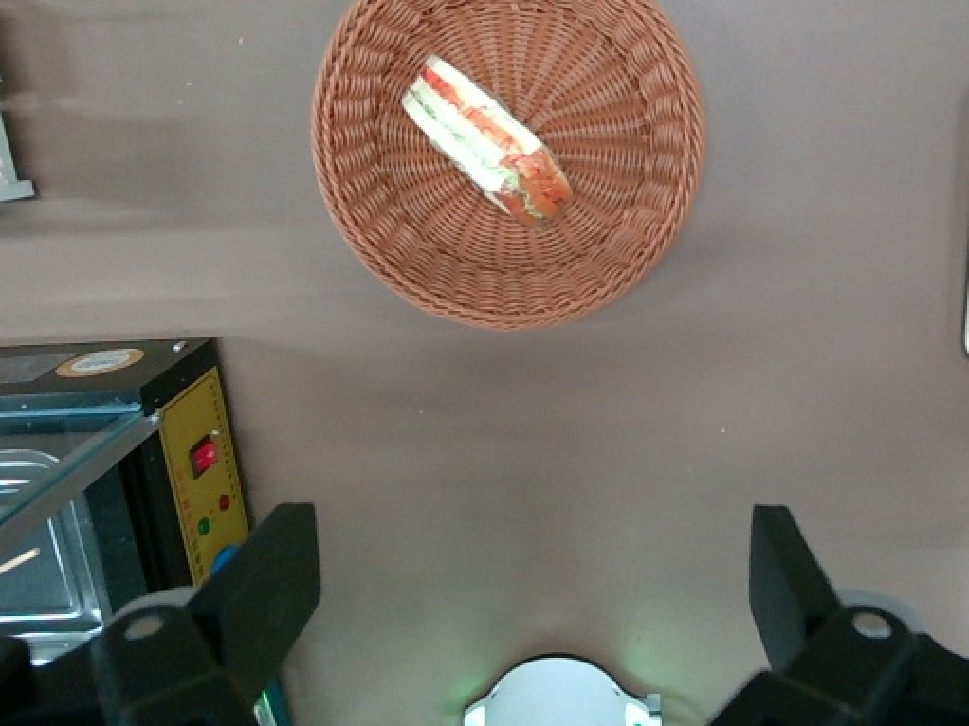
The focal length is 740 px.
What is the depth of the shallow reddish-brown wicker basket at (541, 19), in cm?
55.4
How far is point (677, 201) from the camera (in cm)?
56.7
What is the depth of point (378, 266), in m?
0.575
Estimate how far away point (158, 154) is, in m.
0.605
